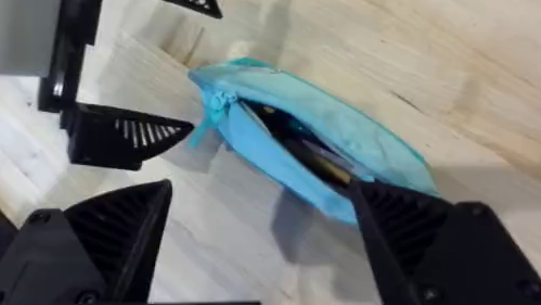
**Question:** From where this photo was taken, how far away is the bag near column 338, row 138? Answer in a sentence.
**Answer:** Measured from the camera, the bag near column 338, row 138 is 27.8 centimeters away.

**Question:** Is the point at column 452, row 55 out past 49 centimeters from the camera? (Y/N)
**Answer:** N

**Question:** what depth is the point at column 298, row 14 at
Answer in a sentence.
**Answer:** The depth at the point at column 298, row 14 is 39.2 centimeters.

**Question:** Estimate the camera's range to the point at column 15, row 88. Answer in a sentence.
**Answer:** Seen from the camera, the point at column 15, row 88 lies at a depth of 50.1 centimeters.

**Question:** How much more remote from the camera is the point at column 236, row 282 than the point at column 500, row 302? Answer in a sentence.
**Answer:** The point at column 236, row 282 is farther from the camera than the point at column 500, row 302 by 28.8 centimeters.

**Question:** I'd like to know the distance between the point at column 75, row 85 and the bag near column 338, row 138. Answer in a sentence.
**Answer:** The distance of the point at column 75, row 85 from the bag near column 338, row 138 is about 18.2 centimeters.

